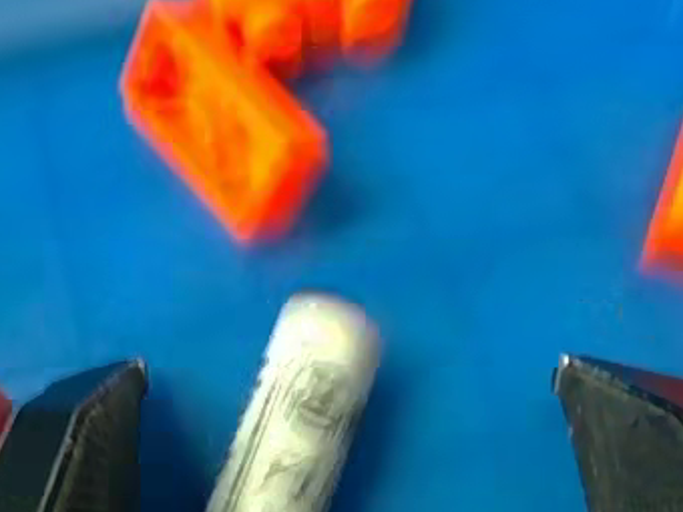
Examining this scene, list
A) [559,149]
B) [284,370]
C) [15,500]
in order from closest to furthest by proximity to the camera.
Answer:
[15,500]
[284,370]
[559,149]

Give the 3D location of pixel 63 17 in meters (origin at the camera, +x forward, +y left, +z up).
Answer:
(0.129, 0.046, 0.039)

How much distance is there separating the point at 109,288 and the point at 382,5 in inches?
2.41

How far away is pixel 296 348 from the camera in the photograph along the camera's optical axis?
0.333 feet

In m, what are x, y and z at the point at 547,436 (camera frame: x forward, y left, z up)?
(0.110, -0.027, -0.025)

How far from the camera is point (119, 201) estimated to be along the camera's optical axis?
0.118 meters

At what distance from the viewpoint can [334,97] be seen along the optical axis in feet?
0.425

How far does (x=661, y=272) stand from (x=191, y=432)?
7.3 cm

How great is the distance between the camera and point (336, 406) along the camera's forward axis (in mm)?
99

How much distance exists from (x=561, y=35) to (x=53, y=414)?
0.106m

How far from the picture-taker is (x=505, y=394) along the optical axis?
11.2cm

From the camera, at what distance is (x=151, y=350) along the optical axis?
109 millimetres

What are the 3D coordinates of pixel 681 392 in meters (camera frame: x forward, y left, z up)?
(0.087, -0.035, -0.014)

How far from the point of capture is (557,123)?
134mm

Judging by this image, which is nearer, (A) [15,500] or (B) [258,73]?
(A) [15,500]

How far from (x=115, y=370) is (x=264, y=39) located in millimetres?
58

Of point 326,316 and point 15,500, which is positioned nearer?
point 15,500

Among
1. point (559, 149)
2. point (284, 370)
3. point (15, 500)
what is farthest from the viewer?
point (559, 149)

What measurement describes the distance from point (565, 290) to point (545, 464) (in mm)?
27

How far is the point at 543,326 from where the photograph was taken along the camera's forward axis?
118 mm

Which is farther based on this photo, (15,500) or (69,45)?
(69,45)

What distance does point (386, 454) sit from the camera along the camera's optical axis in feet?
0.348

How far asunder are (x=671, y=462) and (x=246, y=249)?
63mm
